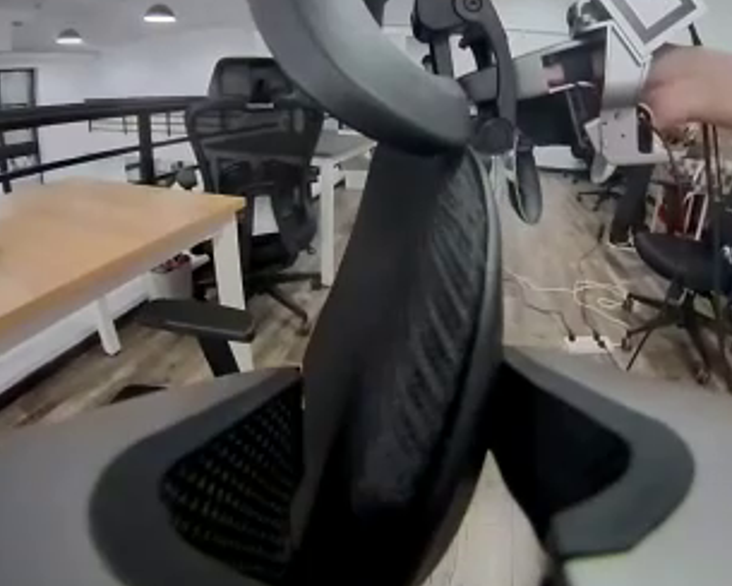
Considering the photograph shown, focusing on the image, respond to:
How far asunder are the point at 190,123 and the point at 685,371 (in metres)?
2.224

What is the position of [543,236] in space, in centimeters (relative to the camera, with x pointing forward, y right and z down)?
(267.1, 140.9, -39.4)

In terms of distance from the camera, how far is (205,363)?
4.851ft

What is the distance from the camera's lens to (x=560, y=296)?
6.240 ft

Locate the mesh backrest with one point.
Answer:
(394, 349)

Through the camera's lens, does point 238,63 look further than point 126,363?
No

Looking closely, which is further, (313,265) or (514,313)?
(313,265)

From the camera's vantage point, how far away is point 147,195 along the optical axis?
929 mm

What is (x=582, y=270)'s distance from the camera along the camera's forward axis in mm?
2147

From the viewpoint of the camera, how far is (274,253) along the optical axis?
4.768 ft

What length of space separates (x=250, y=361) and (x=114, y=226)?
24.04 inches

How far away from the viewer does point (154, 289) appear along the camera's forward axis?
5.295 feet

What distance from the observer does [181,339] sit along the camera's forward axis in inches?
62.69

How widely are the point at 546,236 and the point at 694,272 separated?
158.1 cm

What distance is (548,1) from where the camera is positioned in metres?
3.593

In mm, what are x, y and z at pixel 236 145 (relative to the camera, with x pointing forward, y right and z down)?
(1194, -482, -518)

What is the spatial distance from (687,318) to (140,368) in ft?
7.832

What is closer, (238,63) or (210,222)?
(210,222)
